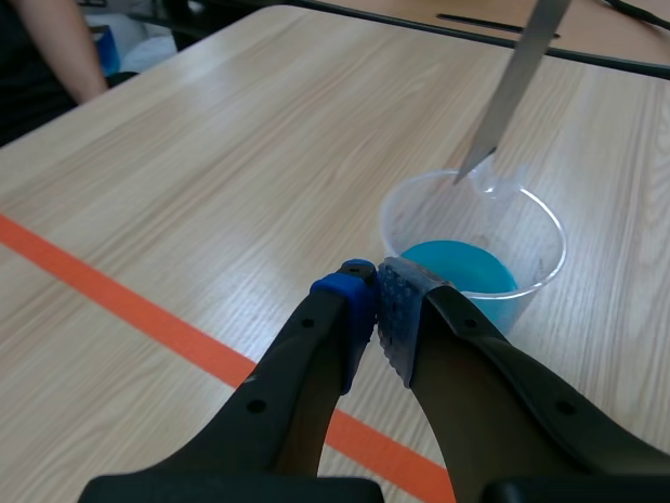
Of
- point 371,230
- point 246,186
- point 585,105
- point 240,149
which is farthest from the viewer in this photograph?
point 585,105

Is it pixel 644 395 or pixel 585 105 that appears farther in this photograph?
pixel 585 105

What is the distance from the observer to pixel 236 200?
0.37 m

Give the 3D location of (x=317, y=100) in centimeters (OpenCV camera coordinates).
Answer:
(-1.9, -17.0, 48.2)

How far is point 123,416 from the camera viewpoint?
24.3cm

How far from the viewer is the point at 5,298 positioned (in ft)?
0.99

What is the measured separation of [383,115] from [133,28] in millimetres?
2237

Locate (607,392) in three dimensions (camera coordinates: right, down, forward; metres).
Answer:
(0.161, 0.083, 0.244)

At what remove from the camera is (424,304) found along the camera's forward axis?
7.5cm

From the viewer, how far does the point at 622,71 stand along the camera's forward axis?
0.53 m

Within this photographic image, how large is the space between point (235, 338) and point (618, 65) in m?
0.57

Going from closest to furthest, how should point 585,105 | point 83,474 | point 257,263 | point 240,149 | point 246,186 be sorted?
point 83,474, point 257,263, point 246,186, point 240,149, point 585,105

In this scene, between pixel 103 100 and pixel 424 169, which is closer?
pixel 424 169

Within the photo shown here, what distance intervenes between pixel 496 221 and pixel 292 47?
1.457 ft

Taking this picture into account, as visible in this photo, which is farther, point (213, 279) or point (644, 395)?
point (213, 279)

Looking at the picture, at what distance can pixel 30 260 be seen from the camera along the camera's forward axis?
1.073 ft

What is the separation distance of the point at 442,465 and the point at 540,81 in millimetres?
460

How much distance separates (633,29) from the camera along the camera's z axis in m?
0.59

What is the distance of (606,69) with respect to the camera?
51.7 centimetres

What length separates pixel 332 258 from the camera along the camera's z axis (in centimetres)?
32.1

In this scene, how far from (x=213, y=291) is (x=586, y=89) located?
47.2 centimetres

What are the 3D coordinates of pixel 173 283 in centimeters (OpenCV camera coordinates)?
(-11.6, 2.3, 30.9)

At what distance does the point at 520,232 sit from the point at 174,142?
34.2cm
